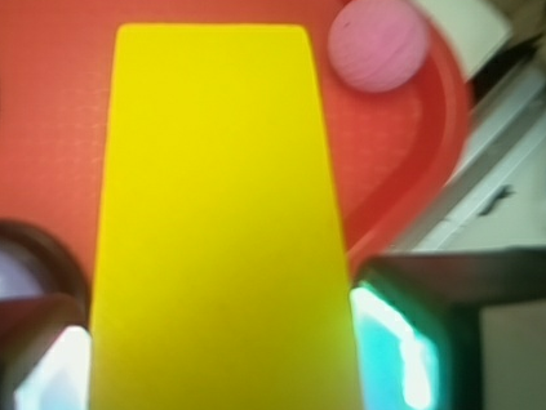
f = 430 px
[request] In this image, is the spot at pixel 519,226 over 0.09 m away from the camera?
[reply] Yes
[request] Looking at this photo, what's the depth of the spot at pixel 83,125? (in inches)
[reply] Approximately 7.3 in
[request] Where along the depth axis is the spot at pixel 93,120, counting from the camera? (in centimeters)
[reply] Approximately 18.6 cm
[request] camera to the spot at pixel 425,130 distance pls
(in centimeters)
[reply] Approximately 20.2 cm
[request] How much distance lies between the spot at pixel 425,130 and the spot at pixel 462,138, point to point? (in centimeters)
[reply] Approximately 1.7 cm
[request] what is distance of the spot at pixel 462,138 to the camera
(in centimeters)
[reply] Approximately 19.1 cm
